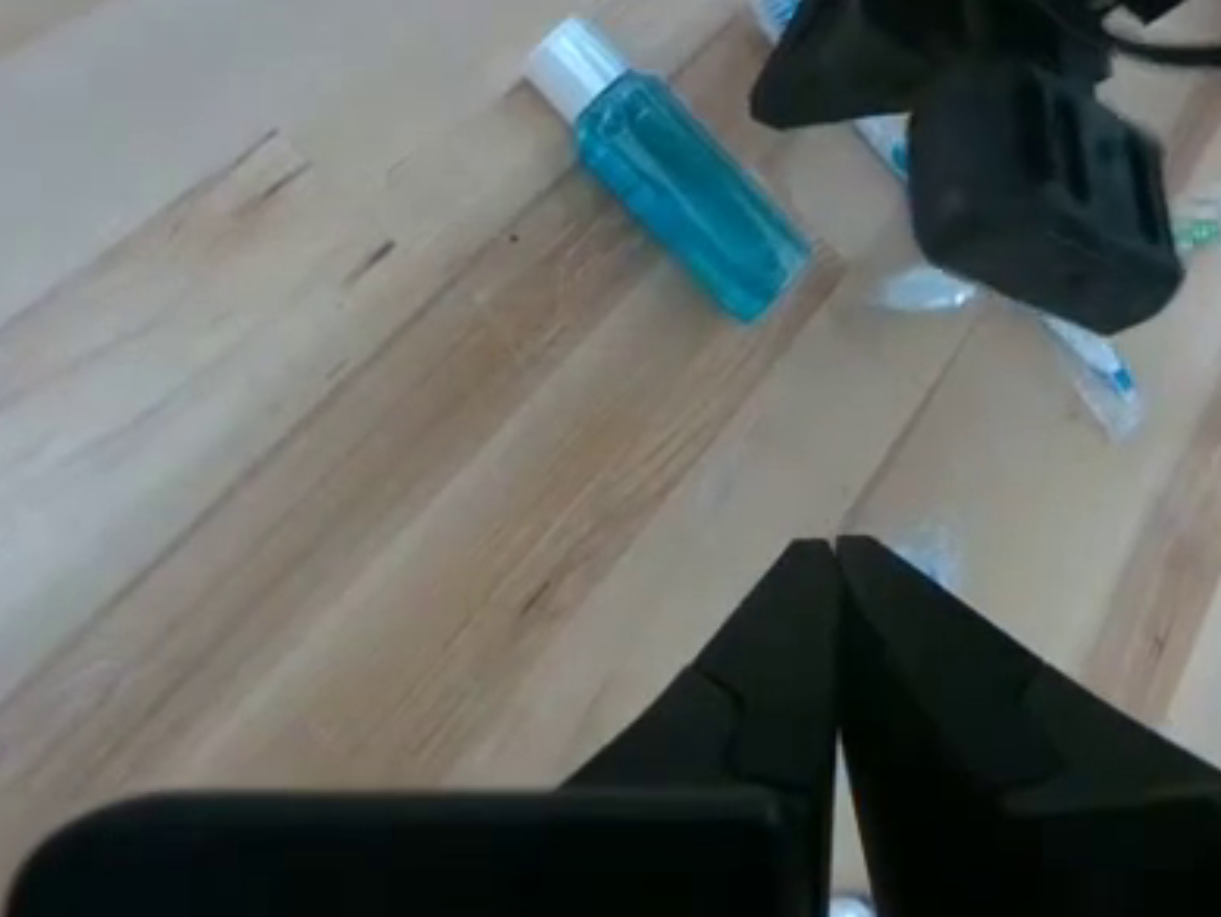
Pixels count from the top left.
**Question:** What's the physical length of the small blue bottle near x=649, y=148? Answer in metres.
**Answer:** About 0.091m

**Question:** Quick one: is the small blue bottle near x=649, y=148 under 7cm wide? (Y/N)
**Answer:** Y

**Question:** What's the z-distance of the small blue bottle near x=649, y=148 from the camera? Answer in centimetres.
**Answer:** About 26.9cm

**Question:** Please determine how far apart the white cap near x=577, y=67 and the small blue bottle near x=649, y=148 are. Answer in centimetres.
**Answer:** About 2.8cm

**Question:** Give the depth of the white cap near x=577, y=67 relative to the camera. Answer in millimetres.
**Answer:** About 265mm

